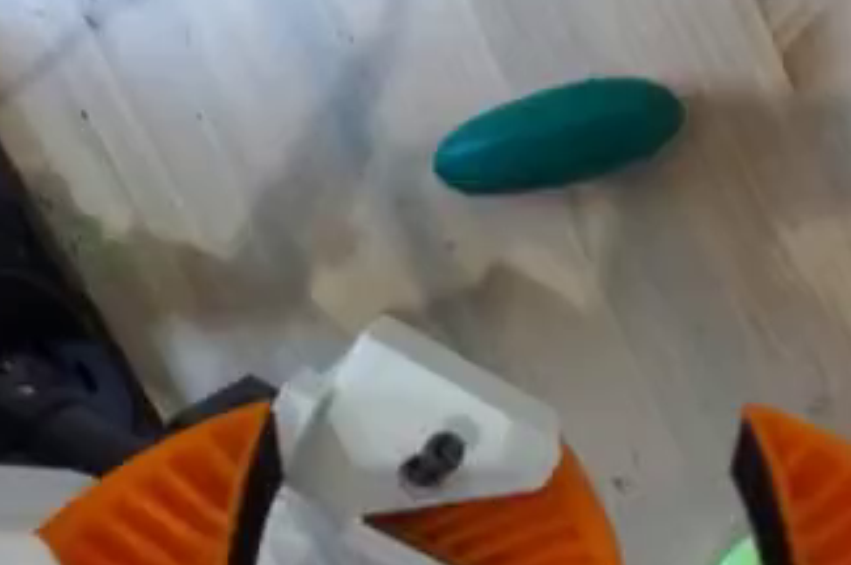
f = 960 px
the green vegetable at (x=556, y=134) real width (centimeters)	3.3
the green vegetable at (x=556, y=134) measured length (centimeters)	9.0
